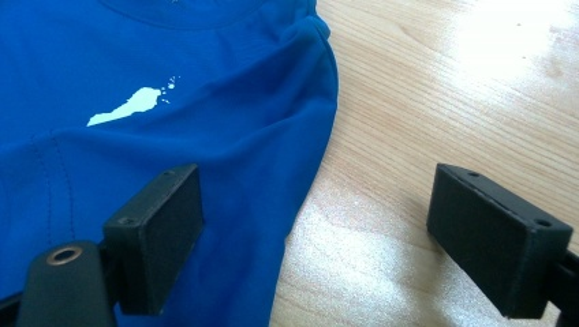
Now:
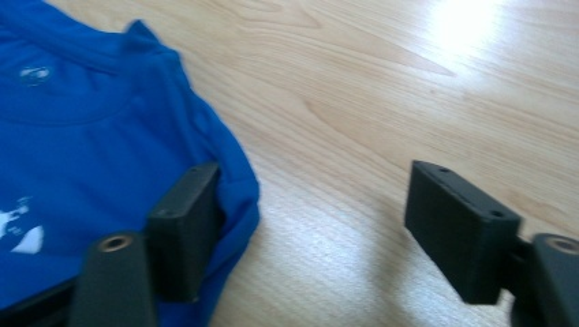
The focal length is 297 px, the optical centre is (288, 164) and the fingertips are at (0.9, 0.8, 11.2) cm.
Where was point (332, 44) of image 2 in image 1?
out of view
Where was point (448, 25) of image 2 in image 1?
out of view
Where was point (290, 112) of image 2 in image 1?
[388, 34]
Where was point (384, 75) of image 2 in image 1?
[468, 10]
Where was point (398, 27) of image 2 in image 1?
out of view
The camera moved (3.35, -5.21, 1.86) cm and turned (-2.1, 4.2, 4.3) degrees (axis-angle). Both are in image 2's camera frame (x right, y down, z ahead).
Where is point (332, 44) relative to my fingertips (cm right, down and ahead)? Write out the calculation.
In image 1: out of view, so can't triangulate
Depth ≈ 15.2 cm
Right of the camera = (x - centre x) × depth / focal length = (332 - 288) × 15.2 / 297 = 2.3 cm
Down from the camera = (y - centre y) × depth / focal length = (44 - 164) × 15.2 / 297 = -6.1 cm
Offset = (right, down, depth) - fingertips = (2.3, -6.1, 15.2) - (0.9, 0.8, 11.2) = (1.4, -6.9, 4.0) cm
Between the fingers? no
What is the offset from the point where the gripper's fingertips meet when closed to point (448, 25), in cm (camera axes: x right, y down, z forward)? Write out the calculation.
In image 1: out of view, so can't triangulate
Depth ≈ 15.9 cm
Right of the camera = (x - centre x) × depth / focal length = (448 - 288) × 15.9 / 297 = 8.6 cm
Down from the camera = (y - centre y) × depth / focal length = (25 - 164) × 15.9 / 297 = -7.4 cm
Offset = (right, down, depth) - fingertips = (8.6, -7.4, 15.9) - (0.9, 0.8, 11.2) = (7.7, -8.2, 4.7) cm
Between the fingers? no
